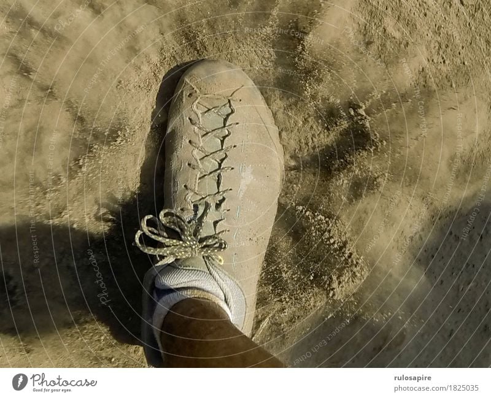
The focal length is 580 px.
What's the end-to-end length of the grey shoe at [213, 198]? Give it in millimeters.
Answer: 284 millimeters
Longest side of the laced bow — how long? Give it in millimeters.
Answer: 79 millimeters
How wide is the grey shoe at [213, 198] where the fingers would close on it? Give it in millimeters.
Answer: 103 millimeters
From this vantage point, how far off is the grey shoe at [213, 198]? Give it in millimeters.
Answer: 530 millimeters
